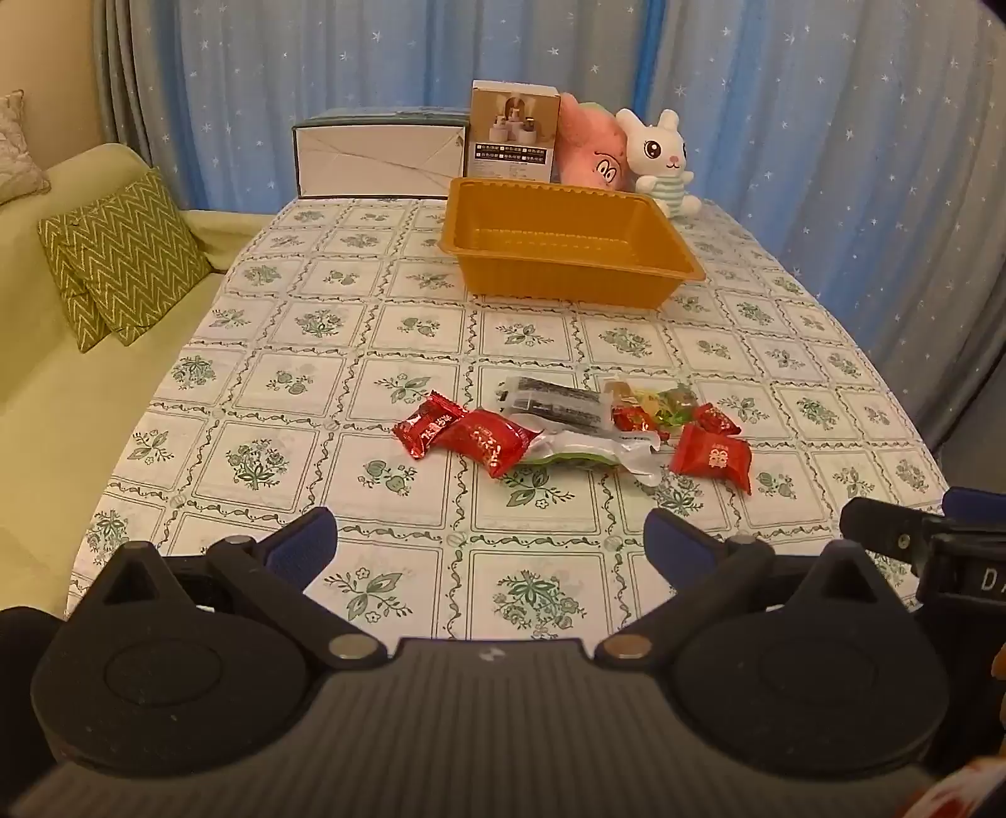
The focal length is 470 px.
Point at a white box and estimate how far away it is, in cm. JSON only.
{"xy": [380, 161], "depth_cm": 64.3}
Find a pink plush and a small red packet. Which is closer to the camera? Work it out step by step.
Pink plush: at (588, 150), depth ≈ 66.7 cm
Small red packet: at (429, 426), depth ≈ 33.5 cm
Comparison: 33.5 < 66.7
Closer to the camera: small red packet
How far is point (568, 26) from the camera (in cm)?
70.7
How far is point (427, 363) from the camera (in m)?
0.407
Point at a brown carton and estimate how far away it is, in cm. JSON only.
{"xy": [512, 134], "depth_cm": 63.8}
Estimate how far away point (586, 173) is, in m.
0.669
